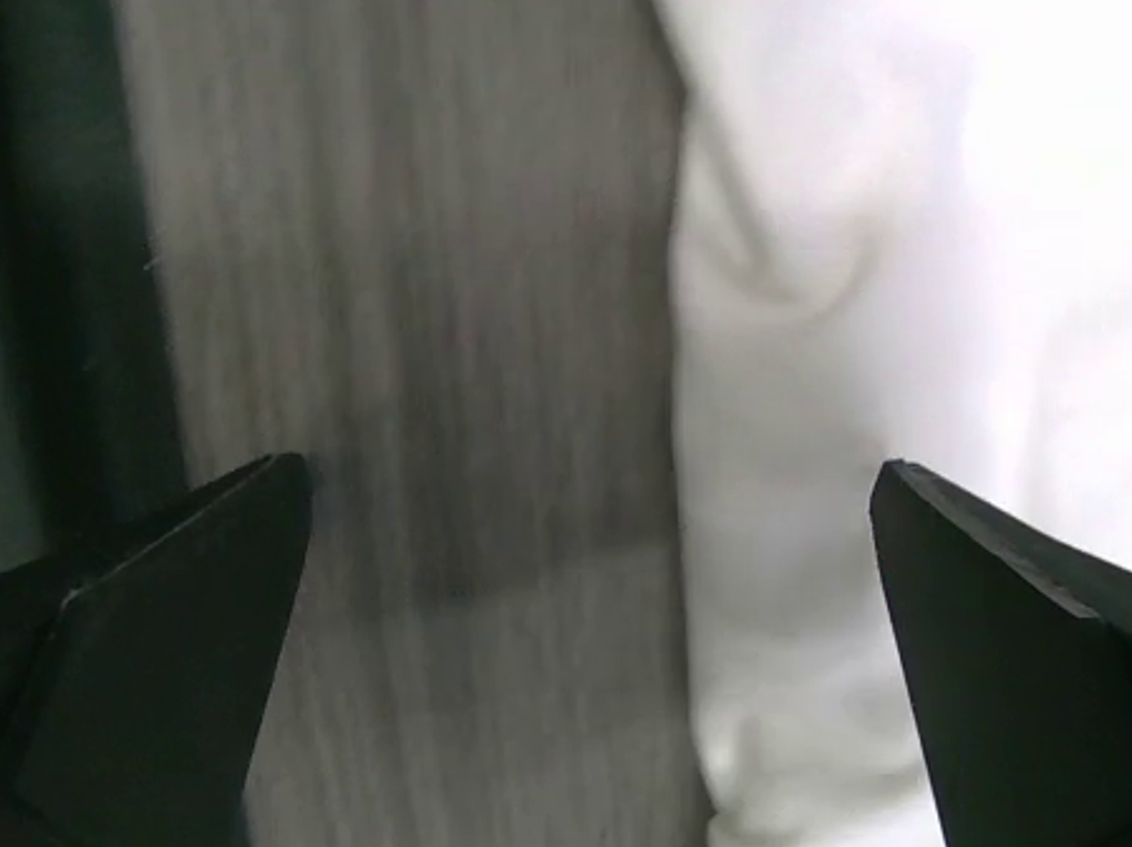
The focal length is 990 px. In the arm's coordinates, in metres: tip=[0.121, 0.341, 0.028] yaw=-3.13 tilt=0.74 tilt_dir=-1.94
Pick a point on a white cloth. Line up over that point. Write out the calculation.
White cloth: at (1042, 66)
Where the gripper would land: (551, 456)
Offset right in the picture: about 0.079 m
Offset up in the picture: about 0.065 m
Picture right, in the arm's axes = (cos(yaw), sin(yaw)) = (cos(-3.13), sin(-3.13)) = (-1.000, -0.012)
Picture up, in the arm's axes = (-sin(yaw), cos(yaw)) = (0.012, -1.000)
Move = offset right * picture right + offset up * picture up = 0.079 * (-1.000, -0.012) + 0.065 * (0.012, -1.000) = (-0.078, -0.066) m
Target = tip + move = (0.121, 0.341) + (-0.078, -0.066) = (0.043, 0.275) m
Length of the move = sqrt((-0.078)^2 + (-0.066)^2) = 0.102 m
Lined up before the move (within 0.02 m)? 0.102 >= 0.02, so no
